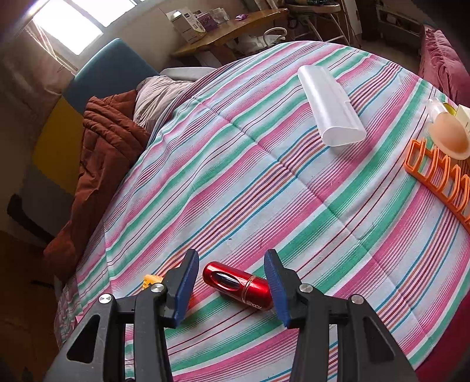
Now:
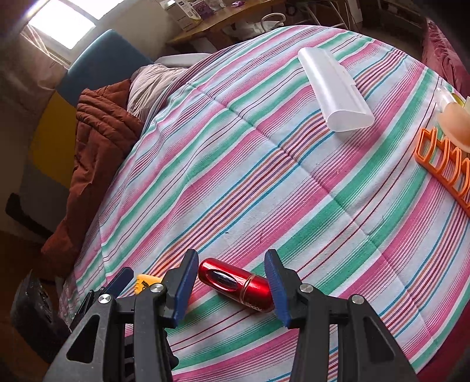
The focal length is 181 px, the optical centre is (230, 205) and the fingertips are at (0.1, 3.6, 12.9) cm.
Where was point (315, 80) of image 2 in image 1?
[312, 98]
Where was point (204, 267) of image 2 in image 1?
[208, 269]
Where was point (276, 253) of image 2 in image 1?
[276, 253]
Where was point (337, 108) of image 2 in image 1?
[331, 124]
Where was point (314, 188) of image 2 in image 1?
[310, 198]
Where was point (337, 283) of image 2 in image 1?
[331, 284]
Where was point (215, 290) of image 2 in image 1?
[219, 291]
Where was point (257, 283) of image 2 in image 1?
[257, 284]
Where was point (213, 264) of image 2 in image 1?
[216, 266]
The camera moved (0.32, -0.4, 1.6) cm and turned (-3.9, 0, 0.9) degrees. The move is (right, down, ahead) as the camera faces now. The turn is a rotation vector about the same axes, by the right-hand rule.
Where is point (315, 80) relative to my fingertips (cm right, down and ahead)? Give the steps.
In image 1: (312, 98)
Lens distortion: too large to triangulate
Depth ≈ 15.0 cm
Right of the camera ≈ 9.4 cm
Down from the camera ≈ -13.9 cm
Offset = (right, down, depth) - fingertips = (9.4, -13.9, 15.0) - (0.1, 3.6, 12.9) = (9.3, -17.5, 2.1) cm
If I closed now, would that point be between the fingertips? no
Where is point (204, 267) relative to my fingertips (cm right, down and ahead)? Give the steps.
In image 1: (208, 269)
Lens distortion: small
With the camera's turn undone = (208, 269) rotated by (3.9, 0, -0.9) degrees = (209, 256)
Disparity in y = 256 - 267 = -11 px
Pixels from centre = 256 - 205 = 51 px
Depth = (focal length * move down - pixels from centre * move ahead) / disparity = (181 * (-0.4) - 51 * 1.6) / (-11) = (-72.4 - 81.6) / (-11) = -154 / (-11) = 14.0 cm
Right of the camera ≈ -2.2 cm
Down from the camera ≈ 5.1 cm
Offset = (right, down, depth) - fingertips = (-2.2, 5.1, 14.0) - (0.1, 3.6, 12.9) = (-2.3, 1.5, 1.1) cm
If I closed now, would that point be between the fingertips? maybe
